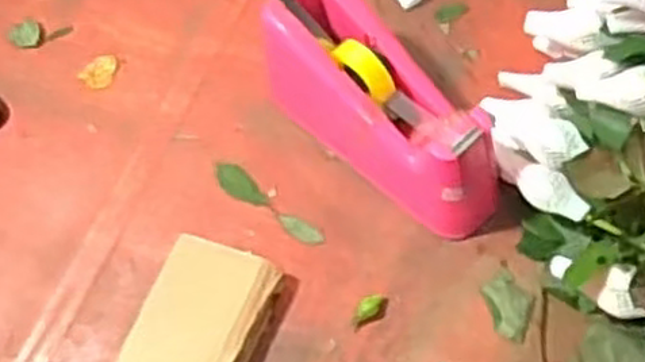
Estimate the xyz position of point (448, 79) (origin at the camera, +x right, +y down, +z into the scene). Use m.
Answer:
(0.102, -0.083, 0.758)

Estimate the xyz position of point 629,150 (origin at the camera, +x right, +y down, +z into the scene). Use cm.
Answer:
(20.5, -2.0, 61.6)

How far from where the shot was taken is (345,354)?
2.177 ft

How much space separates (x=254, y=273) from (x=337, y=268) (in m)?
0.06

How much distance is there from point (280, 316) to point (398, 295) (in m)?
0.09

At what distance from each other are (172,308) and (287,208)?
4.42 inches

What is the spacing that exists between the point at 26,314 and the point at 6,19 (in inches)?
10.49

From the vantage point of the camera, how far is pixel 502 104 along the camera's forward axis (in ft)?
2.33

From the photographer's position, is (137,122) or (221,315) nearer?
(221,315)

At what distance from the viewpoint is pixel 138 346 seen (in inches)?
25.98

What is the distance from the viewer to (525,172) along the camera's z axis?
663mm

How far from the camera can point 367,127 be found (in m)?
0.67

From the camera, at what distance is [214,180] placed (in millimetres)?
734

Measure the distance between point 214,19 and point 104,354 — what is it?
0.29 meters

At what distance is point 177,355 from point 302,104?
0.20 meters

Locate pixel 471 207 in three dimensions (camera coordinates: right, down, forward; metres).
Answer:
(0.105, 0.019, 0.659)

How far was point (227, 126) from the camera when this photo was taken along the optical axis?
751 mm

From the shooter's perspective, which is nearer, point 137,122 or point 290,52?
point 290,52

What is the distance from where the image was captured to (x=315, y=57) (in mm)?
664

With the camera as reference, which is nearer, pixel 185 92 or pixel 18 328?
pixel 18 328

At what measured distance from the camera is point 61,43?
80.1cm
